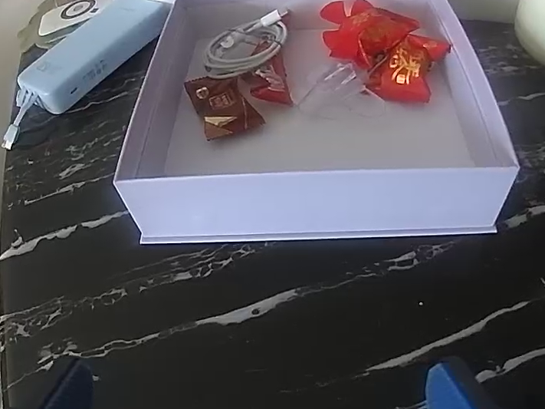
Question: Which half of the frame is the better place to drop a tool that must not touch the light blue power bank, right or left?
Answer: right

Question: After an up-down flip of the picture, where would the light blue power bank sit relative to the brown foil sweet wrapper: left or right?
Answer: left

